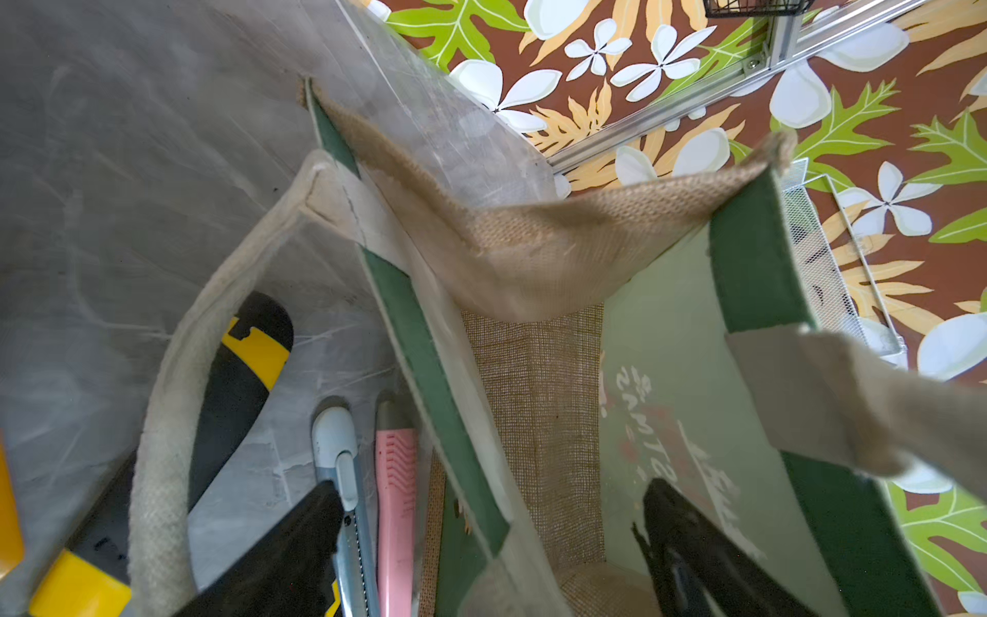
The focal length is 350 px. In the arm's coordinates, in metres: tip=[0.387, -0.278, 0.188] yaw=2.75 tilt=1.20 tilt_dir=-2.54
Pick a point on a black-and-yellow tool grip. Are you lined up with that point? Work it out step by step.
Black-and-yellow tool grip: at (84, 587)
Spot straight below the gripper: (228, 488)
Error right in the image ~ -0.044 m
Error up in the image ~ -0.031 m
Image right, in the arm's axes = (cos(yaw), sin(yaw)) = (cos(2.75), sin(2.75)) = (-0.924, 0.382)
Image up, in the arm's axes = (-sin(yaw), cos(yaw)) = (-0.382, -0.924)
Move = error right * image right + error up * image up = -0.044 * (-0.924, 0.382) + (-0.031) * (-0.382, -0.924) = (0.052, 0.012) m
Goal = tip + move = (0.387, -0.278) + (0.052, 0.012) = (0.439, -0.266) m
Length of the move = sqrt(0.052**2 + 0.012**2) = 0.053 m
Lined up (within 0.02 m)? 0.053 >= 0.02, so no
